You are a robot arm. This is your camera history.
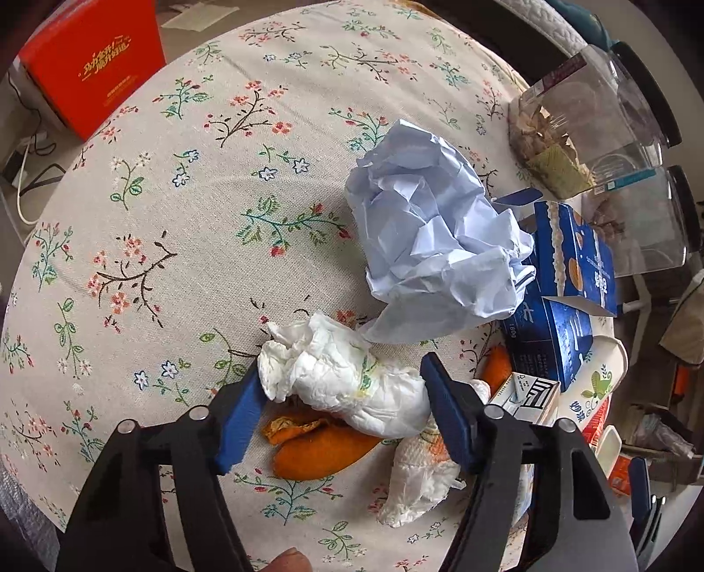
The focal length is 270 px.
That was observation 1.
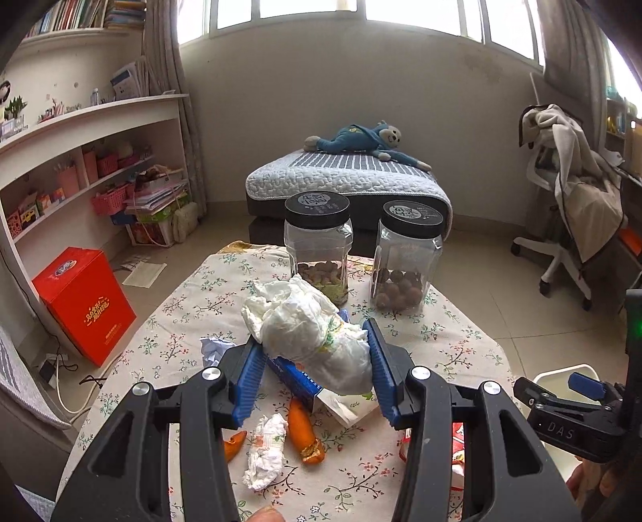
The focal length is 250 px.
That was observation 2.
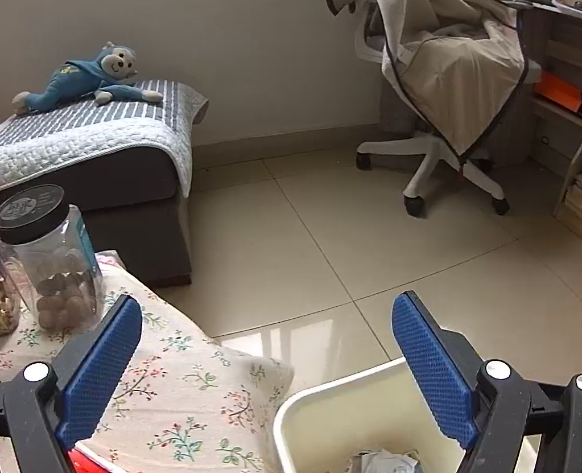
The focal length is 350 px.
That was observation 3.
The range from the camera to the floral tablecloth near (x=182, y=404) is 11.8 inches.
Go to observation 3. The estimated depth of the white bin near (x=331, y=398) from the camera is 12.8 inches.
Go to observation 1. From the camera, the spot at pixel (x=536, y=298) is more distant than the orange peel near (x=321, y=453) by 0.9 inches.
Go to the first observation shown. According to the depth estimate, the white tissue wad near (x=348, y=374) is 3.6 inches from the camera.
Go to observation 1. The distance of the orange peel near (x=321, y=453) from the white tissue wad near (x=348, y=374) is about 1.7 inches.
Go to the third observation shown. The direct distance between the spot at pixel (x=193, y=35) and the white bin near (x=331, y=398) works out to 43.5 inches.
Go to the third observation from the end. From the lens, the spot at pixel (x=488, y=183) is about 6.4 inches away.
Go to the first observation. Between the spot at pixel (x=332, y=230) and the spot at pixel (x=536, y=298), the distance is 4.6 inches.
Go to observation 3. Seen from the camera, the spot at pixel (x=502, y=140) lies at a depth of 47.7 inches.
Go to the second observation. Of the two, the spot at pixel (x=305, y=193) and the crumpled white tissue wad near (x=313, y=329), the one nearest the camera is the crumpled white tissue wad near (x=313, y=329).
